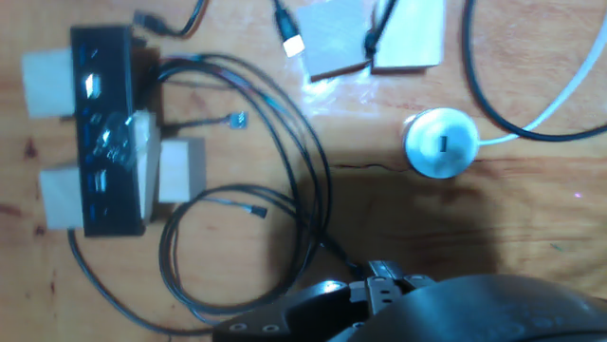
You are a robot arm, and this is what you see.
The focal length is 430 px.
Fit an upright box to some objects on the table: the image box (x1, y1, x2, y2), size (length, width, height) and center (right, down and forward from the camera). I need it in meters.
1. white block: [159, 138, 206, 203], [0.051, 0.028, 0.050], [-0.099, -0.004, 0.368] m

